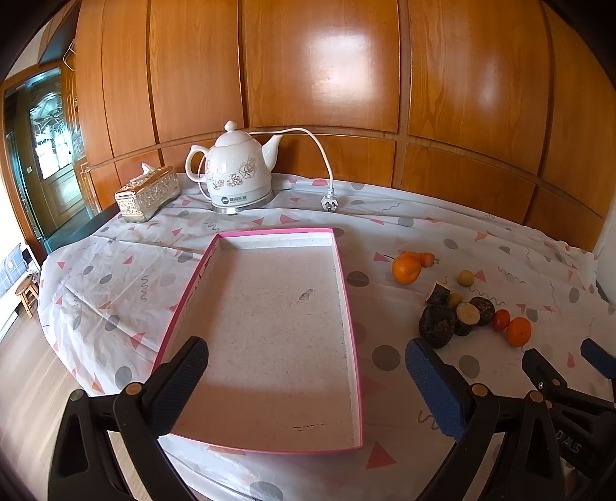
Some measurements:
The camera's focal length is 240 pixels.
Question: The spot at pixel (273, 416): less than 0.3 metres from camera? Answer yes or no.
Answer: yes

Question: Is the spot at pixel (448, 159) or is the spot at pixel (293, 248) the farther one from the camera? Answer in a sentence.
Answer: Of the two, the spot at pixel (448, 159) and the spot at pixel (293, 248), the farther is the spot at pixel (448, 159).

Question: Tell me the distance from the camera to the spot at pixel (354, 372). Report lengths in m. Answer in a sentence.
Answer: The distance from the camera to the spot at pixel (354, 372) is 0.182 metres.

